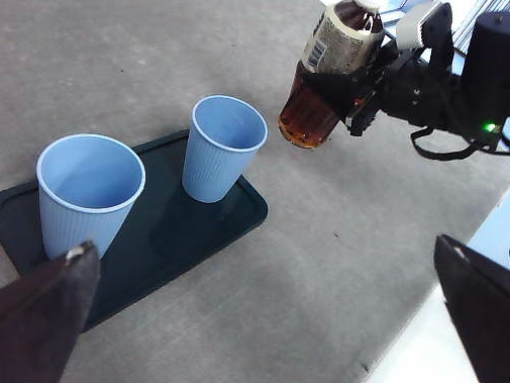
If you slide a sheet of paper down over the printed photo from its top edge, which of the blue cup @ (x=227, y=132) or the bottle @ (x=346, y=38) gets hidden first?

The bottle

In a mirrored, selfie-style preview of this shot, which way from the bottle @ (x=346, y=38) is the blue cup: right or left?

Right

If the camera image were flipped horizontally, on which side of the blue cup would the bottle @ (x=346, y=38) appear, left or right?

Left

